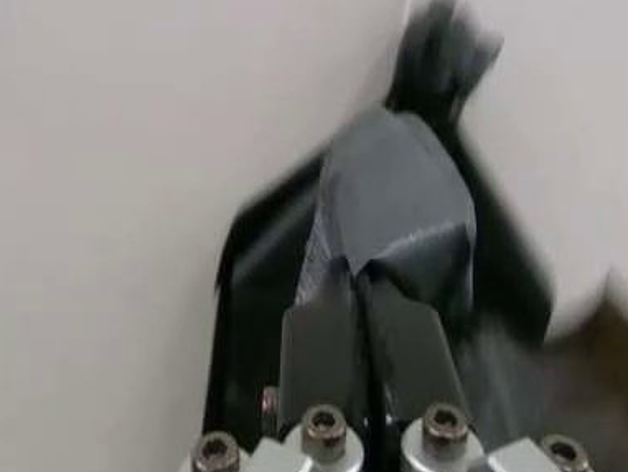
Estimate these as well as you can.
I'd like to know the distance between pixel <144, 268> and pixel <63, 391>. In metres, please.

0.095 metres.

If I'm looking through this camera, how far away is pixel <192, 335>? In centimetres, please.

42.7 centimetres.

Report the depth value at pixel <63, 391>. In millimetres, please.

400 millimetres.

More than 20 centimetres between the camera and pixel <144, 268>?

Yes.

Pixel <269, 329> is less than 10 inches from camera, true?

No.

